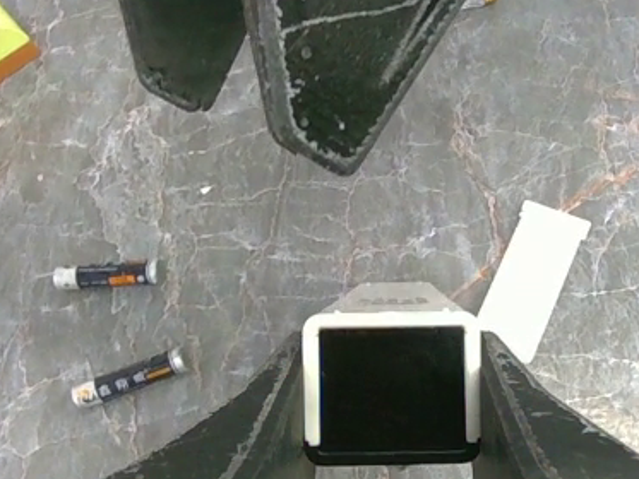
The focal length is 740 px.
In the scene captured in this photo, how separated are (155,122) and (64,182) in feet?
0.15

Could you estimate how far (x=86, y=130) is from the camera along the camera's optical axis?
34.1cm

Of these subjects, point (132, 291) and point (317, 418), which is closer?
point (317, 418)

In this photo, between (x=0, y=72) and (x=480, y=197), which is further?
(x=0, y=72)

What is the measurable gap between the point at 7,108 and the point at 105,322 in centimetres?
12.3

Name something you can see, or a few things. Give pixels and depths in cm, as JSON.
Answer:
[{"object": "white remote", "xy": [393, 389], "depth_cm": 11.8}]

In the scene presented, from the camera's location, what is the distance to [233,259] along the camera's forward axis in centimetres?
29.9

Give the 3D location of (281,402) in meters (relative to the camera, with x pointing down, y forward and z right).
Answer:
(0.023, 0.106, -0.005)

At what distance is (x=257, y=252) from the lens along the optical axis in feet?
0.98

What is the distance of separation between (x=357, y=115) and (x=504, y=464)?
4.9 centimetres

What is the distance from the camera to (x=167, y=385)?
0.28m

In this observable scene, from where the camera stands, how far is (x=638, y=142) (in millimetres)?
286

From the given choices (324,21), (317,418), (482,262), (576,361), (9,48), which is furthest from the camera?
(9,48)

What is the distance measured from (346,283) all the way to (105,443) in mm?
105

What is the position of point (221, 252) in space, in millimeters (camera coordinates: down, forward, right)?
(5, 301, -38)

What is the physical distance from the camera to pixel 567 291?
0.870 feet

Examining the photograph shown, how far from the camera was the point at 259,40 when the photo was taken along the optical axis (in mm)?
87

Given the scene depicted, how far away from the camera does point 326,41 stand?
0.09 metres
